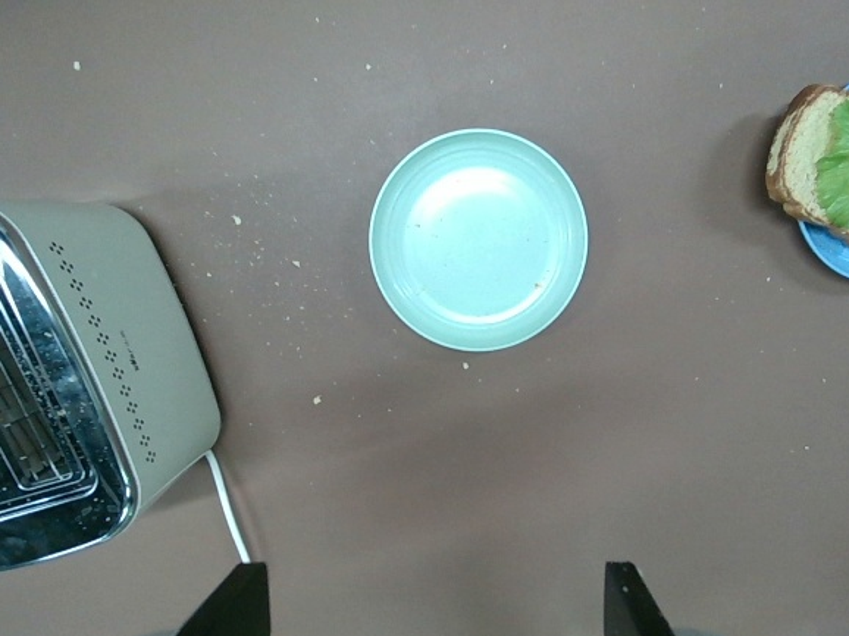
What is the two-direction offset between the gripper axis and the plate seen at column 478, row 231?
right by 13 mm, up by 148 mm
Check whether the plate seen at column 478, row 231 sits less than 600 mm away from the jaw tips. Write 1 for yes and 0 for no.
1
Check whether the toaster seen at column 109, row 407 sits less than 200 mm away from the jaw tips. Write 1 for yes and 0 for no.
0
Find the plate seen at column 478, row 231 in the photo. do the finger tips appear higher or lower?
lower
